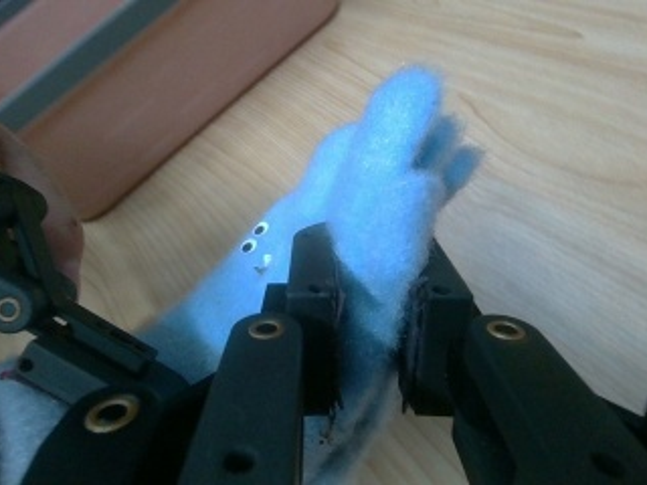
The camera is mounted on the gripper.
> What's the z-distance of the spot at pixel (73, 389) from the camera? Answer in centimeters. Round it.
It's roughly 9 cm from the lens.
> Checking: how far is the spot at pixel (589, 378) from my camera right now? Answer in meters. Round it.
About 0.14 m from the camera.
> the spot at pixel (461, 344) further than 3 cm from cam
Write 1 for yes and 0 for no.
1
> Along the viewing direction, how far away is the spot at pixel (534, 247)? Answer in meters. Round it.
Roughly 0.17 m.
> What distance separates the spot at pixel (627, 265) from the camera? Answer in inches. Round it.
Approximately 6 in.
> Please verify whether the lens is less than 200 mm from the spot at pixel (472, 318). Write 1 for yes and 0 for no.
1
